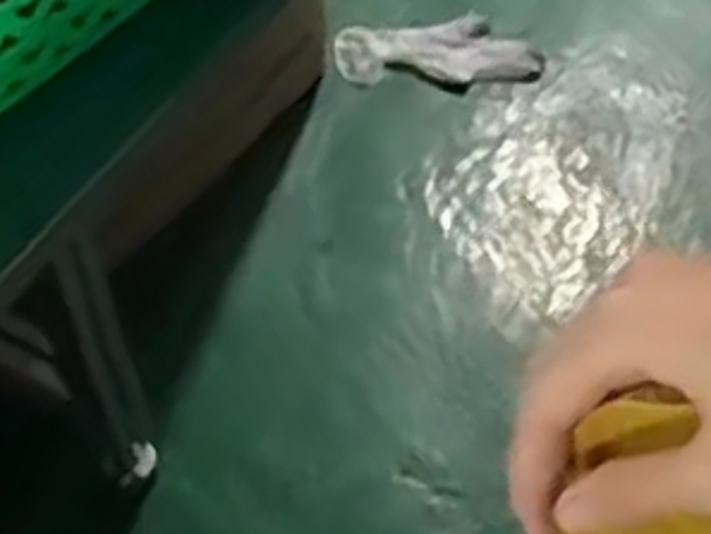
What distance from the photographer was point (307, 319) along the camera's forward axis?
1.291m

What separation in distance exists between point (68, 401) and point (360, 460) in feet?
0.801

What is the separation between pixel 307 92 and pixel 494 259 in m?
0.270

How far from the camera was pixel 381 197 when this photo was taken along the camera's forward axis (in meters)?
1.359

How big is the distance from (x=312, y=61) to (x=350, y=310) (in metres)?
0.267

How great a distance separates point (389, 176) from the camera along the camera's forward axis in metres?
1.375

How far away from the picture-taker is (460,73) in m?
1.444

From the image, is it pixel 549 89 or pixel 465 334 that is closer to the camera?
pixel 465 334

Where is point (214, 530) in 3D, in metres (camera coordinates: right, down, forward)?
(-0.116, 0.216, 1.160)

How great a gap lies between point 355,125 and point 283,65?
0.103m

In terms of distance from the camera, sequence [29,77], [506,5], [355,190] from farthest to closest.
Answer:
[506,5] → [355,190] → [29,77]

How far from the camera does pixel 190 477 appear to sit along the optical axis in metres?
1.190

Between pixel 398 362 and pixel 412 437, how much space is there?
0.286ft

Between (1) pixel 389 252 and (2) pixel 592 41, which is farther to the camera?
(2) pixel 592 41

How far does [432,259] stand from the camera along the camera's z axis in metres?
1.311

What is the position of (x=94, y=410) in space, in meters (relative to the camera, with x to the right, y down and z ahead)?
(-0.211, 0.116, 1.138)

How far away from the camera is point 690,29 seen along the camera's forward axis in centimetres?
148.5

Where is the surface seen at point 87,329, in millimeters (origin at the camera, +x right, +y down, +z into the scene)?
(-196, 45, 1023)

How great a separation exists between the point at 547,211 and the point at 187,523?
0.448 metres

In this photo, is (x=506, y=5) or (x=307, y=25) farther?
(x=506, y=5)

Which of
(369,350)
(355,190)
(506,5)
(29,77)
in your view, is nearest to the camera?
(29,77)

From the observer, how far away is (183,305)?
1.318 m

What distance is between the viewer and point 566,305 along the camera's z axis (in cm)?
127.7
